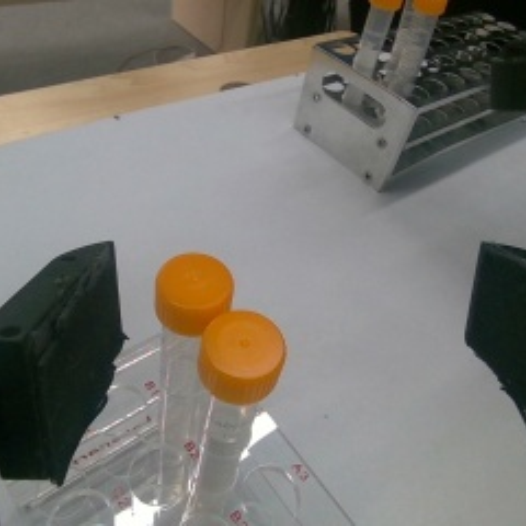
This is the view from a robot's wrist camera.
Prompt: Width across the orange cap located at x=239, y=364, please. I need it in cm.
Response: Around 2.0 cm.

